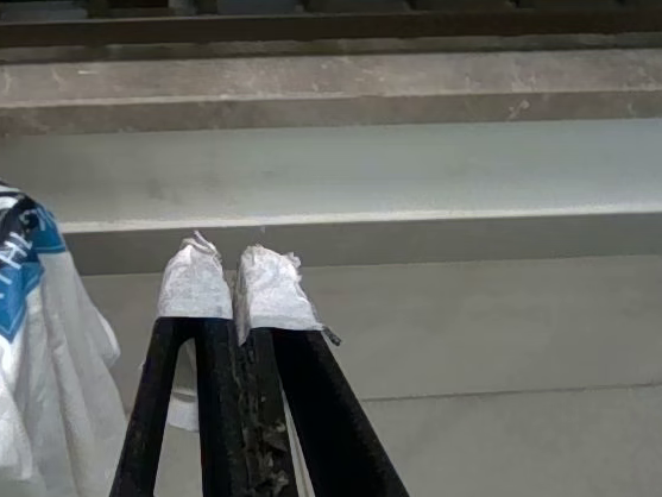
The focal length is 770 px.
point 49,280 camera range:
19.0 inches
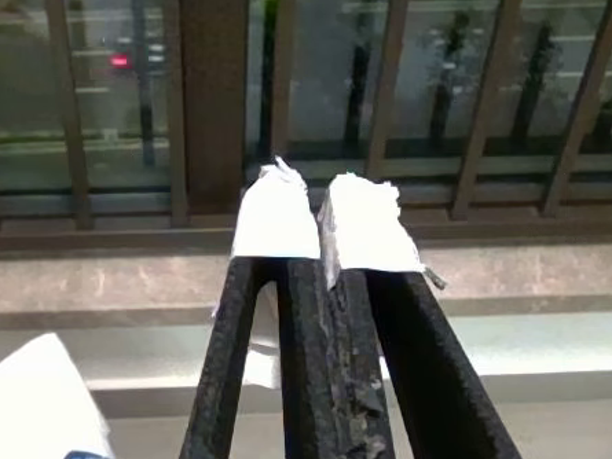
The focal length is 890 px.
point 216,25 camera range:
38.7 inches
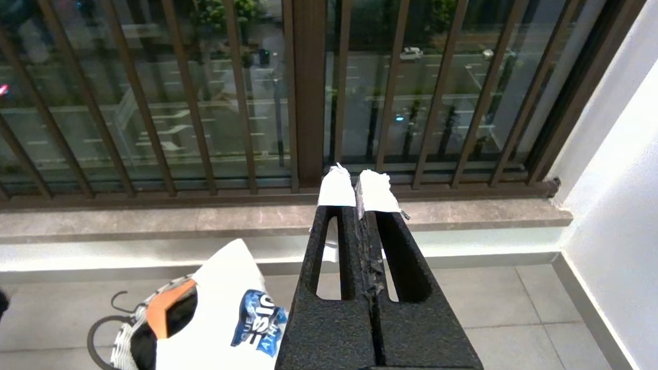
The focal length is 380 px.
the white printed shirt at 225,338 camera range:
32.4 inches
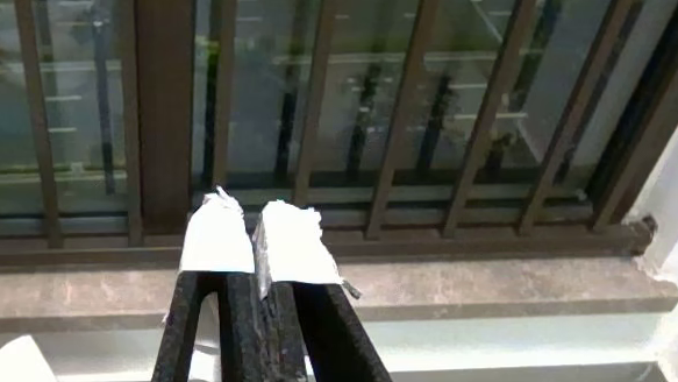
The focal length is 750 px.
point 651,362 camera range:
55.6 inches
